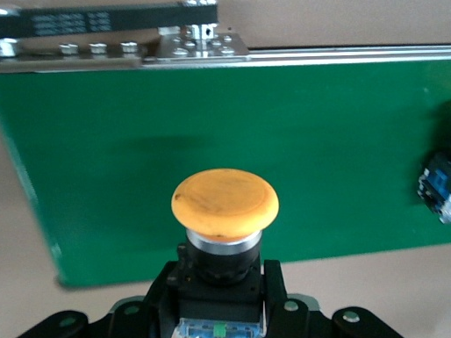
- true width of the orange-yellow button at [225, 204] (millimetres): 37
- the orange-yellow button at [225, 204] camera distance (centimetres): 11.7
